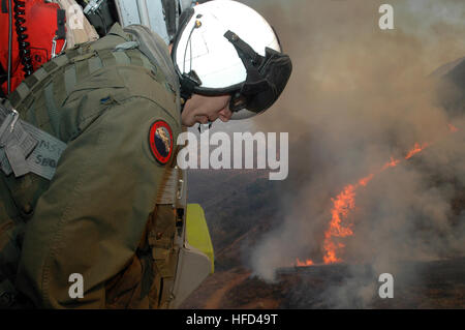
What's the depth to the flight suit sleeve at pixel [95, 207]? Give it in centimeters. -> about 60.9 cm
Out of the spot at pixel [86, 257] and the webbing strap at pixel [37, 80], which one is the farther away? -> the webbing strap at pixel [37, 80]
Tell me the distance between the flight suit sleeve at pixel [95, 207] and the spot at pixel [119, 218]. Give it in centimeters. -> about 5.3 cm
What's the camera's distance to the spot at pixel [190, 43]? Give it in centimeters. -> about 88.6 cm
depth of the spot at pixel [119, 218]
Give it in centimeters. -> about 64.0 cm
